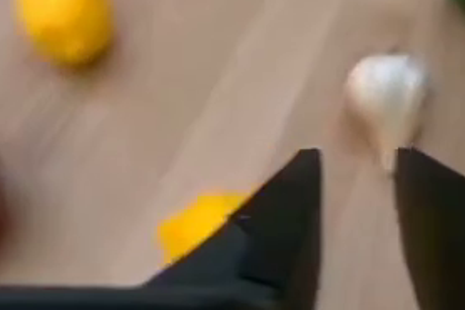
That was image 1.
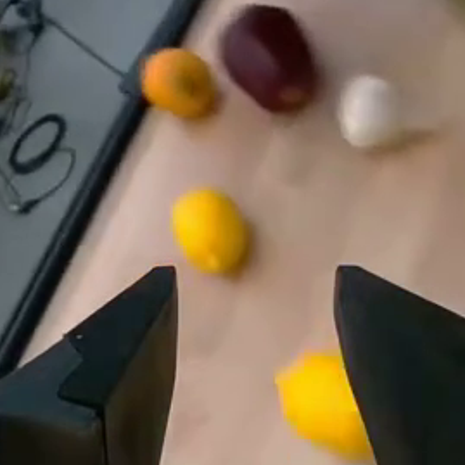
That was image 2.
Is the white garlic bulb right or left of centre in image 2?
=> right
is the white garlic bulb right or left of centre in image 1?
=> right
